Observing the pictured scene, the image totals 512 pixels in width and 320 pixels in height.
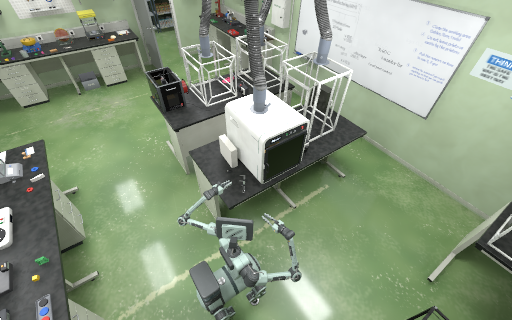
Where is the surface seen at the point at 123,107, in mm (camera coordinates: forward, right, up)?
(4829, -2604, 1032)

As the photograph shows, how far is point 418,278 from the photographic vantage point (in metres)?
2.674

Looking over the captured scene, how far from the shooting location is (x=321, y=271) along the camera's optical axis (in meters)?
2.707

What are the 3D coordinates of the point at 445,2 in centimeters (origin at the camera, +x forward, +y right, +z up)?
(265.9, 205.1, 170.5)

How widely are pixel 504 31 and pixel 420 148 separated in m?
1.575

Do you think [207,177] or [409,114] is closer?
[207,177]

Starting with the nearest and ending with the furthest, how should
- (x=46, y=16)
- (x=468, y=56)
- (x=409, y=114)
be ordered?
(x=468, y=56), (x=409, y=114), (x=46, y=16)

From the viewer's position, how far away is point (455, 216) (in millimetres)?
3230

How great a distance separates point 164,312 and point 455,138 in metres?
3.909

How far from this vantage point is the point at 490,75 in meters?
2.592

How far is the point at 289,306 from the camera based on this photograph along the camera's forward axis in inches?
96.95

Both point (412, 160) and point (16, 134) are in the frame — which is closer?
point (412, 160)

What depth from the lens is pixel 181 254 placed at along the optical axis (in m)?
2.810

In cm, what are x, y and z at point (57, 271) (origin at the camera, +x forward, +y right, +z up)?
(179.6, -145.1, -81.5)

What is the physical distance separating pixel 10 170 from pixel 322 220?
11.136ft

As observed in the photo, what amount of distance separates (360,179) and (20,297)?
12.390 ft

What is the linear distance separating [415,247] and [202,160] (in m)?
2.691

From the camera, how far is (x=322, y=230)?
3.053 m

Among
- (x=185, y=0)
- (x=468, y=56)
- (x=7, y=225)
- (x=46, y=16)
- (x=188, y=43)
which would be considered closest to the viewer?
(x=7, y=225)

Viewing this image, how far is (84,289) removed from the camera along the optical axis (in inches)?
99.86

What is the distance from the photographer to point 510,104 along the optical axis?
255.4 cm

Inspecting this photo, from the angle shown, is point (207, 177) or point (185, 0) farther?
point (185, 0)

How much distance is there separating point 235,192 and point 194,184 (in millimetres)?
1382
